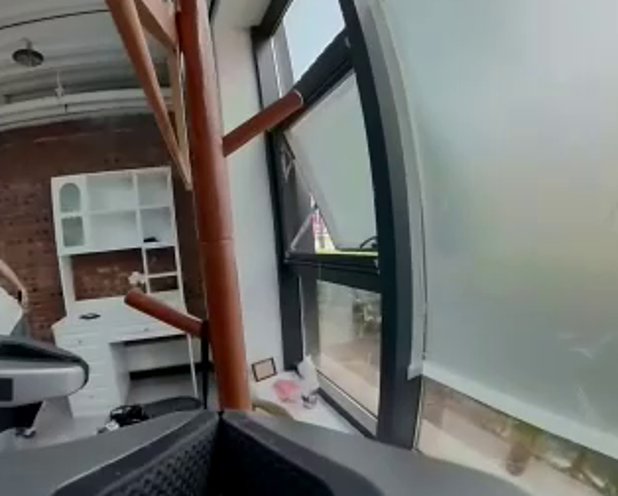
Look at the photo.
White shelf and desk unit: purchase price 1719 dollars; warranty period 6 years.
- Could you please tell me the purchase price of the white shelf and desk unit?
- The purchase price of the white shelf and desk unit is 1719 dollars.
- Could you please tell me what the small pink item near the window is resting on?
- The white windowsill ledge
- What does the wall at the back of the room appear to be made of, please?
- Reddish-brown brick
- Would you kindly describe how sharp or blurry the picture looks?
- The picture looks rather soft and slightly blurry, with little fine detail.
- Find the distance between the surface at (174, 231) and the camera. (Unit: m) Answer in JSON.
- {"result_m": 2.26}
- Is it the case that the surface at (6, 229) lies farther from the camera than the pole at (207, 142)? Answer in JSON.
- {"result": true}
